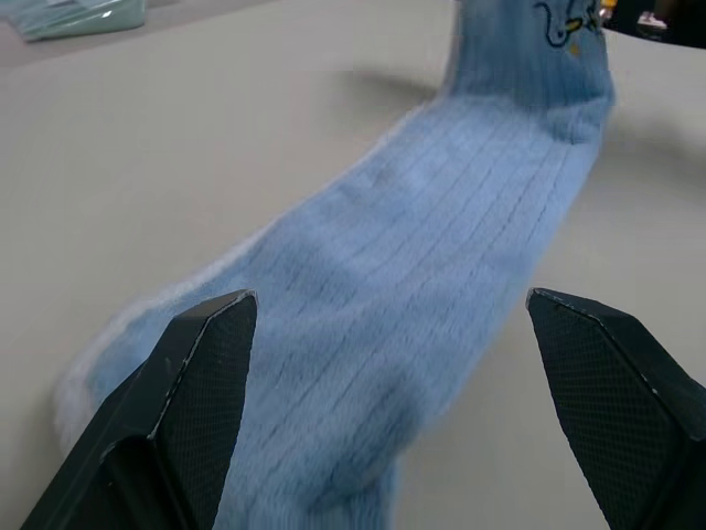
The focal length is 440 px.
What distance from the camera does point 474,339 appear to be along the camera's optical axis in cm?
15.6

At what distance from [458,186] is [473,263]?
63mm

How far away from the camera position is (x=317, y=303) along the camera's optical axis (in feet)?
0.532

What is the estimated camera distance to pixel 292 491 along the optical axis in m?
0.110

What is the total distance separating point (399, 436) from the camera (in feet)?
0.410

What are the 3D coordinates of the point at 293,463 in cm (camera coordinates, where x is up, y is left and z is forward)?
(-5.2, 1.6, 11.4)

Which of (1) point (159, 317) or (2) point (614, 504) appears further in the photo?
(1) point (159, 317)

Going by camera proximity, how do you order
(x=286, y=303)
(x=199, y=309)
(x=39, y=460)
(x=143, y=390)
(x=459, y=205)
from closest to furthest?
(x=143, y=390)
(x=199, y=309)
(x=39, y=460)
(x=286, y=303)
(x=459, y=205)

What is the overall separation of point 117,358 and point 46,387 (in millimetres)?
23

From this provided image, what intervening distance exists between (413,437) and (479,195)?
0.141m

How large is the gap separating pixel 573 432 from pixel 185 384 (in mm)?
72

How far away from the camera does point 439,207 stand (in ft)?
0.714

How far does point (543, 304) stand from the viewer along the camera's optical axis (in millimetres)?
95

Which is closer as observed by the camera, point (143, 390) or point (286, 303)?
point (143, 390)

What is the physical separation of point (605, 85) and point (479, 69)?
3.32 inches

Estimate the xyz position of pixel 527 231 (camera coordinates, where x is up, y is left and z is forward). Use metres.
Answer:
(0.017, -0.083, 0.208)

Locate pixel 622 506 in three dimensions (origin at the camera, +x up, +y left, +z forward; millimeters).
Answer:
(-38, -43, 68)

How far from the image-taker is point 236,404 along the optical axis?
8.7 cm

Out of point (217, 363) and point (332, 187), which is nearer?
point (217, 363)

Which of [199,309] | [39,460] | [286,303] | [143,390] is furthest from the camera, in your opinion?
[286,303]

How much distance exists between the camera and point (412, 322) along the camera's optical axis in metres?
0.155

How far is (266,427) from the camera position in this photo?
0.401 ft
